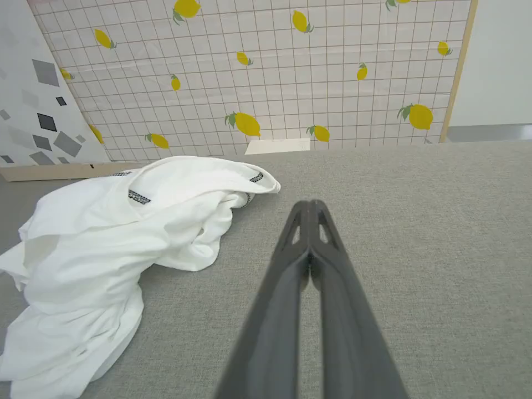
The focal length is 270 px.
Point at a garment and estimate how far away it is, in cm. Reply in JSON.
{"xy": [113, 249], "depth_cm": 21.0}
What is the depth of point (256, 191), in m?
0.301
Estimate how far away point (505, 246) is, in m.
0.254
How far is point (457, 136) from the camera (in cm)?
113.3
